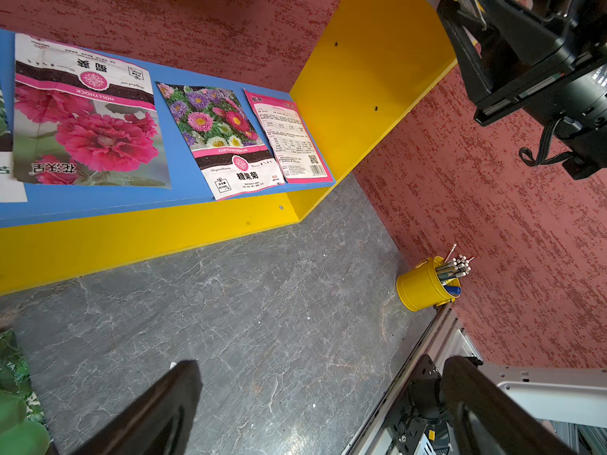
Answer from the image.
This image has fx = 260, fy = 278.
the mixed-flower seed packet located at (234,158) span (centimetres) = 16.8
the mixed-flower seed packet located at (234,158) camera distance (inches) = 13.5
